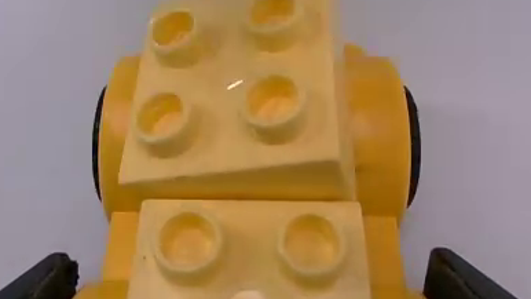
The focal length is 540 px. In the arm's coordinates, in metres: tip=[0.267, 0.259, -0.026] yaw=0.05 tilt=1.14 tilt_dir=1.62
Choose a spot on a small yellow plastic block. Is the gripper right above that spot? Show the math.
Small yellow plastic block: pixel (251, 295)
Where the gripper would land: (251, 283)
Offset right in the picture ≈ 0.000 m
Offset up in the picture ≈ -0.010 m
Picture right, in the arm's axes = (cos(yaw), sin(yaw)) = (cos(0.05), sin(0.05)) = (0.999, 0.050)
Picture up, in the arm's axes = (-sin(yaw), cos(yaw)) = (-0.050, 0.999)
Move = offset right × picture right + offset up × picture up = 0.000 × (0.999, 0.050) + (-0.010) × (-0.050, 0.999) = (0.001, -0.010) m
Target = tip + move = (0.267, 0.259) + (0.001, -0.010) = (0.268, 0.249) m
Length of the move = √(0.001² + (-0.010)²) = 0.010 m
Lined up (within 0.02 m)? 0.010 < 0.02, so yes
